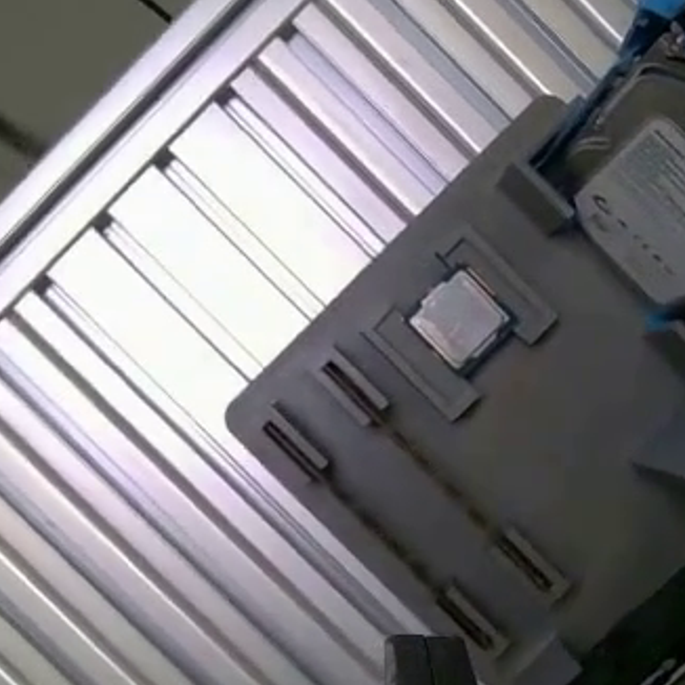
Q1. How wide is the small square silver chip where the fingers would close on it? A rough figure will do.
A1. 3cm

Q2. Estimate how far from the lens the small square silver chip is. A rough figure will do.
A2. 35cm

